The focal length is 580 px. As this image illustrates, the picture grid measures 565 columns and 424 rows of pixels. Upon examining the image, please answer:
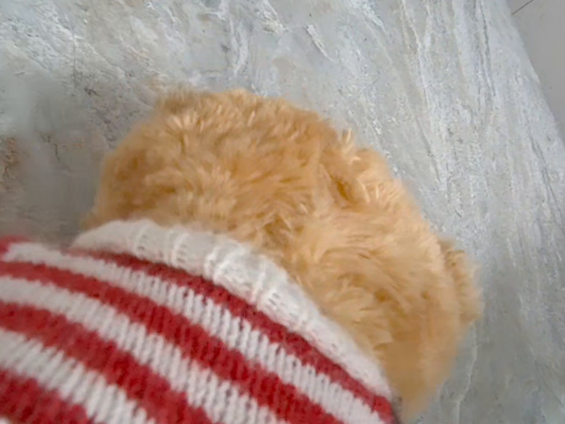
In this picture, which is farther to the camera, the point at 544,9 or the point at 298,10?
the point at 544,9

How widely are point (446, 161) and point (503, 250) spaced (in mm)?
81

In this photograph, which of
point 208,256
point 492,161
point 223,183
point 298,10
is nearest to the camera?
point 208,256

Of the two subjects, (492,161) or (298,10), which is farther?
(492,161)

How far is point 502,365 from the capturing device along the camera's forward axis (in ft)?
1.272

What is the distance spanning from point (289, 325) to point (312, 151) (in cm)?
6.3

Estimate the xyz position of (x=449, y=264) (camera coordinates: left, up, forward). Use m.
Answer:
(-0.054, -0.017, 0.185)

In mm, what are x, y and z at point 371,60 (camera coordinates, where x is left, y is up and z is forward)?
(-60, 93, 408)

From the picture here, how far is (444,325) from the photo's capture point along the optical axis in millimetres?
171

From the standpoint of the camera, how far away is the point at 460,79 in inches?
19.38

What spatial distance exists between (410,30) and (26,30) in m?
0.304

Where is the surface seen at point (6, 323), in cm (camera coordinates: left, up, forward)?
(4.4, -1.7, 9.0)

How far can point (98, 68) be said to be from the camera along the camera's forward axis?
257 millimetres

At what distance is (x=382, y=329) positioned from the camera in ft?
0.498

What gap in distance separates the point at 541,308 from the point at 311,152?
36.5 centimetres

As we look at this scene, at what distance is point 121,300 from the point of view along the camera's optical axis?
0.329ft

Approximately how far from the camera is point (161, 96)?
0.274 meters

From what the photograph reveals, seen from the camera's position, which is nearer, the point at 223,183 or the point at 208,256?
the point at 208,256

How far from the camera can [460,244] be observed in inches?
15.95

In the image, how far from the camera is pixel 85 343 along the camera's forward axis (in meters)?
0.089

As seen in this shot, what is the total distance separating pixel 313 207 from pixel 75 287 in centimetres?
6.8

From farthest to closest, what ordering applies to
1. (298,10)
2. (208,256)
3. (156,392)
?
(298,10)
(208,256)
(156,392)

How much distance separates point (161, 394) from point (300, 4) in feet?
1.064
